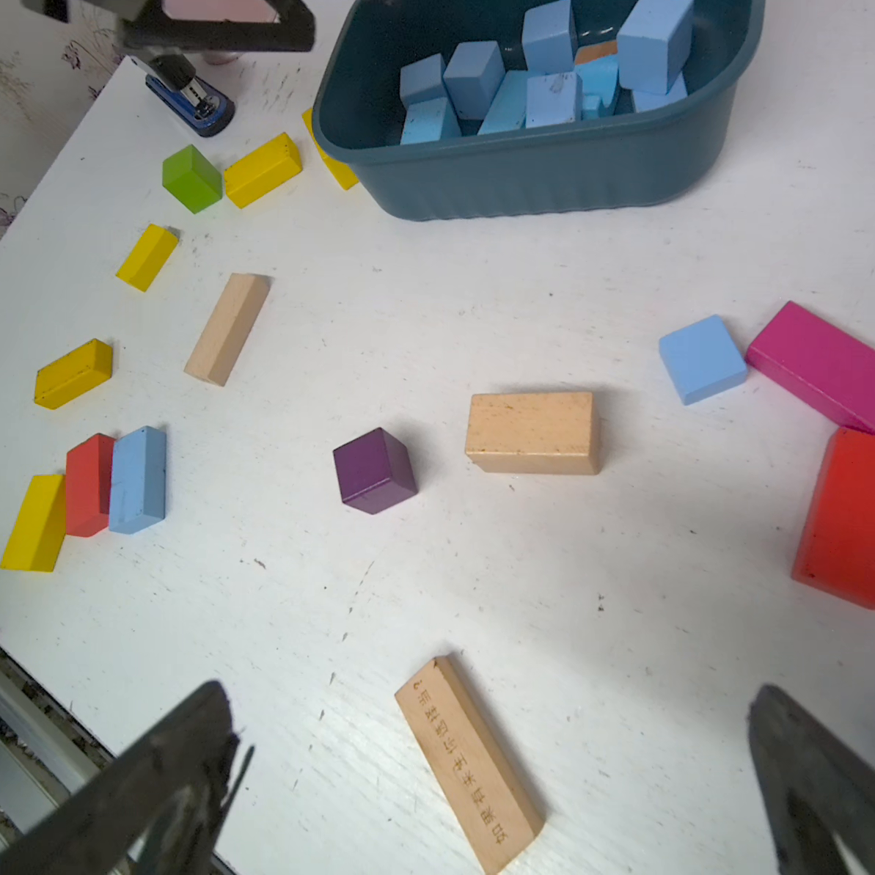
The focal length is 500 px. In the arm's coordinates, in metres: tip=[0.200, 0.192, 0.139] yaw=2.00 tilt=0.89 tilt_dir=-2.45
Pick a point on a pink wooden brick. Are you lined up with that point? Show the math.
Pink wooden brick: pixel (832, 367)
Spot straight below the gripper: (587, 679)
Gap right in the image ≈ 0.113 m
Gap up in the image ≈ 0.117 m
Image right, in the arm's axes = (cos(yaw), sin(yaw)) = (cos(2.00), sin(2.00)) = (-0.416, 0.909)
Image up, in the arm's axes = (-sin(yaw), cos(yaw)) = (-0.909, -0.416)
Move = gap right · image right + gap up · image up = 0.113 · (-0.416, 0.909) + 0.117 · (-0.909, -0.416) = (-0.153, 0.054) m
Target = tip + move = (0.200, 0.192) + (-0.153, 0.054) = (0.047, 0.246) m
Length of the move = √((-0.153)² + 0.054²) = 0.162 m
Lined up (within 0.02 m)? 0.162 ≥ 0.02, so no
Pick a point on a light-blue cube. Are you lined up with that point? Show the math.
Light-blue cube: pixel (701, 357)
Spot straight below the gripper: (587, 679)
Gap right in the image ≈ 0.062 m
Gap up in the image ≈ 0.129 m
Image right, in the arm's axes = (cos(yaw), sin(yaw)) = (cos(2.00), sin(2.00)) = (-0.416, 0.909)
Image up, in the arm's axes = (-sin(yaw), cos(yaw)) = (-0.909, -0.416)
Move = gap right · image right + gap up · image up = 0.062 · (-0.416, 0.909) + 0.129 · (-0.909, -0.416) = (-0.143, 0.003) m
Target = tip + move = (0.200, 0.192) + (-0.143, 0.003) = (0.057, 0.195) m
Length of the move = √((-0.143)² + 0.003²) = 0.143 m
Lined up (within 0.02 m)? 0.143 ≥ 0.02, so no
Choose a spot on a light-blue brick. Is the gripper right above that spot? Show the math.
Light-blue brick: pixel (137, 479)
Spot straight below the gripper: (587, 679)
Gap right in the image ≈ -0.276 m
Gap up in the image ≈ 0.100 m
Image right, in the arm's axes = (cos(yaw), sin(yaw)) = (cos(2.00), sin(2.00)) = (-0.416, 0.909)
Image up, in the arm's axes = (-sin(yaw), cos(yaw)) = (-0.909, -0.416)
Move = gap right · image right + gap up · image up = -0.276 · (-0.416, 0.909) + 0.100 · (-0.909, -0.416) = (0.024, -0.292) m
Target = tip + move = (0.200, 0.192) + (0.024, -0.292) = (0.224, -0.100) m
Length of the move = √(0.024² + (-0.292)²) = 0.293 m
Lined up (within 0.02 m)? 0.293 ≥ 0.02, so no
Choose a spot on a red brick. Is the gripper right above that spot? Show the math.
Red brick: pixel (89, 483)
Spot straight below the gripper: (587, 679)
Gap right in the image ≈ -0.318 m
Gap up in the image ≈ 0.100 m
Image right, in the arm's axes = (cos(yaw), sin(yaw)) = (cos(2.00), sin(2.00)) = (-0.416, 0.909)
Image up, in the arm's axes = (-sin(yaw), cos(yaw)) = (-0.909, -0.416)
Move = gap right · image right + gap up · image up = -0.318 · (-0.416, 0.909) + 0.100 · (-0.909, -0.416) = (0.041, -0.331) m
Target = tip + move = (0.200, 0.192) + (0.041, -0.331) = (0.241, -0.139) m
Length of the move = √(0.041² + (-0.331)²) = 0.334 m
Lined up (within 0.02 m)? 0.334 ≥ 0.02, so no
